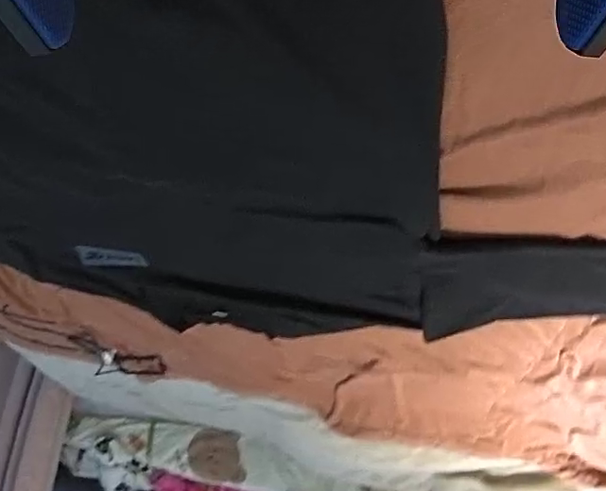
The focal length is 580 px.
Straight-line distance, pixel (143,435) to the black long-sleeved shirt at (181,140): 63.5 inches.
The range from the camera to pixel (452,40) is 12.6 inches.
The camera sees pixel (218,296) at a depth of 28.2 inches.
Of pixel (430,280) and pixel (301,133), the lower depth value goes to pixel (301,133).
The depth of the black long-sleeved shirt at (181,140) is 16.9 inches.
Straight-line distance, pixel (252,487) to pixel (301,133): 64.3 inches.
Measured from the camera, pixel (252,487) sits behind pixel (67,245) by 43.8 inches.
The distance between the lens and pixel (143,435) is 71.2 inches.
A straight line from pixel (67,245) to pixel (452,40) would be 20.5 inches long.
